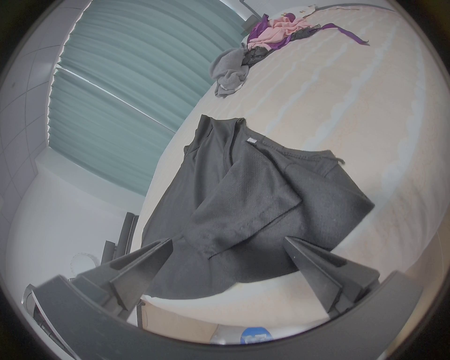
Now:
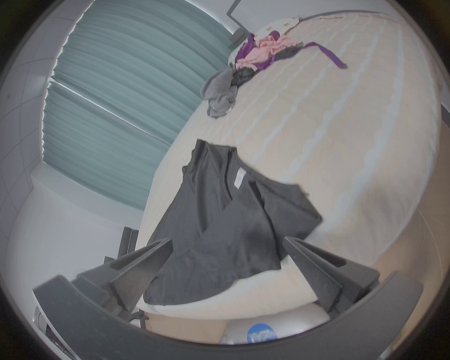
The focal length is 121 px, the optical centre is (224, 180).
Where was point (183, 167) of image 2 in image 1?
[185, 147]
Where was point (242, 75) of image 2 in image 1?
[255, 55]
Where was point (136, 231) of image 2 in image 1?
[137, 216]
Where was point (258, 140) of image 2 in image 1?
[272, 108]
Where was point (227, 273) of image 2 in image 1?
[223, 271]
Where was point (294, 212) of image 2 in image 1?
[326, 188]
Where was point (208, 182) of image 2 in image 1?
[210, 158]
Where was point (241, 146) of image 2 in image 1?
[251, 117]
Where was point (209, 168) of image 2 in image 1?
[212, 144]
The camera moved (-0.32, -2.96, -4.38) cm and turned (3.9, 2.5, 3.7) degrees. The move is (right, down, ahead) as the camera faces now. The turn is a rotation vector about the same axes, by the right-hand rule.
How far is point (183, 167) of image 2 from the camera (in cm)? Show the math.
Same point in image 1: (185, 147)
Lens distortion: small
Without the rotation = (185, 147) rotated by (-3.9, -2.5, -3.7) degrees = (178, 158)
Shift in y = 158 - 167 = -9 px, too small to triangulate
Estimated depth ~ 44.4 cm
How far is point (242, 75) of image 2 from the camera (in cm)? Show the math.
Same point in image 1: (255, 55)
Lens distortion: too large to triangulate
Estimated depth ~ 41.8 cm
